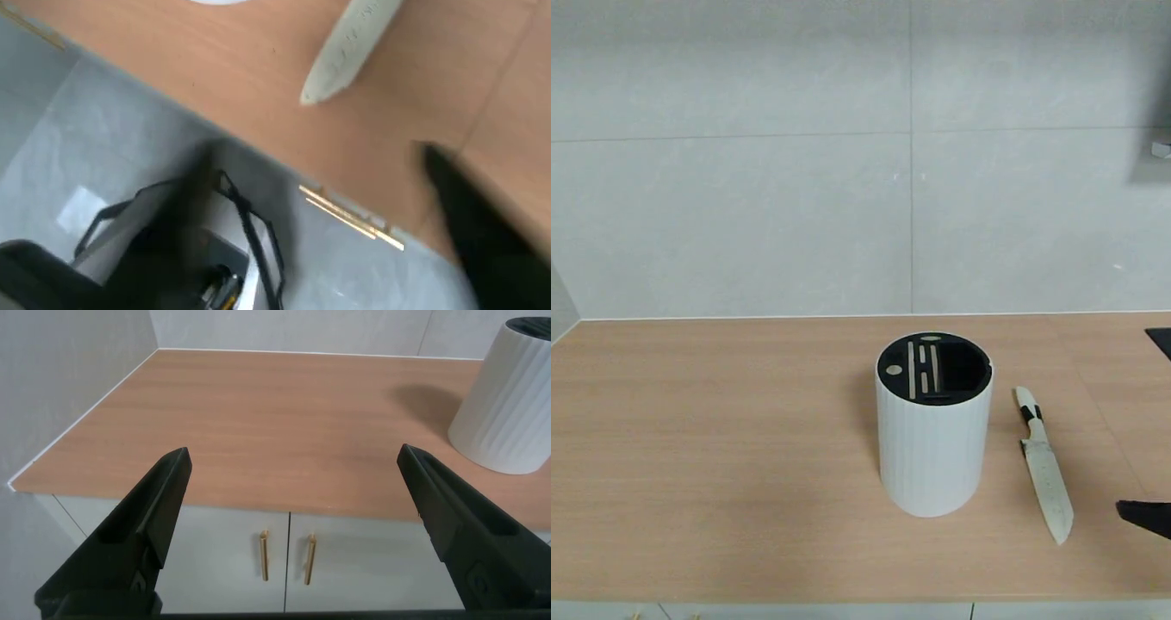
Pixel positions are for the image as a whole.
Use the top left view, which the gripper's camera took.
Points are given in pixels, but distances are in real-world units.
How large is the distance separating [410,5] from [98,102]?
1.16 metres

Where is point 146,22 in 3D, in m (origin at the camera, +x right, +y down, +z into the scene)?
(-0.126, -0.129, 0.351)

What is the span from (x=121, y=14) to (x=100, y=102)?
0.97 m

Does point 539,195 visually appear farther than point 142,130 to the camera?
No

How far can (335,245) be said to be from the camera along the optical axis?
1000 mm

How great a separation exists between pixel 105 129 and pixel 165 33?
38.68 inches

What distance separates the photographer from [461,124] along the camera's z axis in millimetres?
296

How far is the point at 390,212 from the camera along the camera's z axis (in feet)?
0.95

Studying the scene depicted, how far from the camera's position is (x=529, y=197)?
27.8cm

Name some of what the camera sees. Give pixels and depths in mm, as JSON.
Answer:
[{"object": "knife", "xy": [361, 33], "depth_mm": 319}]

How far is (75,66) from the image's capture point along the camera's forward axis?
4.070ft

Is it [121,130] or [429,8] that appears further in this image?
[121,130]

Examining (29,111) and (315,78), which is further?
(29,111)

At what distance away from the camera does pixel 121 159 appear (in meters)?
1.20

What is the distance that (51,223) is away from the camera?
1.23m

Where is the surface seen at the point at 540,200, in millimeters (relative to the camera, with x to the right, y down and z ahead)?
(220, 38, 276)

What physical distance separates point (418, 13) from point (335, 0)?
7.8cm

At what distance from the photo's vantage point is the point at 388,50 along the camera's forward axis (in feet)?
1.04
